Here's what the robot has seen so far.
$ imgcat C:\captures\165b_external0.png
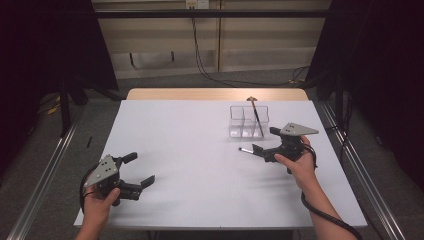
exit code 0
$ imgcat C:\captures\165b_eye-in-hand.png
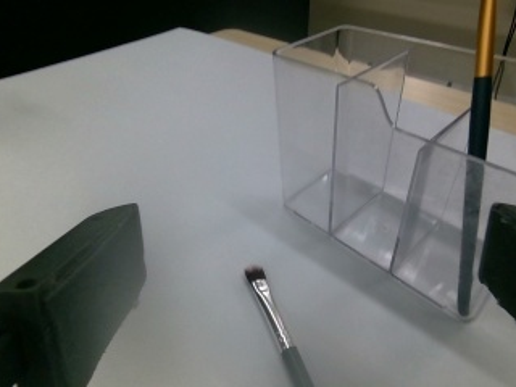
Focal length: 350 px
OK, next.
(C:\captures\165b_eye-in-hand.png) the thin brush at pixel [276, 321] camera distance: 6.6 inches
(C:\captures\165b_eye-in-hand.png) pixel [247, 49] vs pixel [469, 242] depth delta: 13.5 inches
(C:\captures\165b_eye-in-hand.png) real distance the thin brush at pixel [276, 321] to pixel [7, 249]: 7.1 inches
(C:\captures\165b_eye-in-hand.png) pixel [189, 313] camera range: 7.1 inches
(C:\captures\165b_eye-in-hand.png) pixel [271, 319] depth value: 6.6 inches
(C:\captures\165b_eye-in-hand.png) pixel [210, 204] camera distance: 9.6 inches
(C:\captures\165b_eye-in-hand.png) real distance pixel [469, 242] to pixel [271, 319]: 3.7 inches
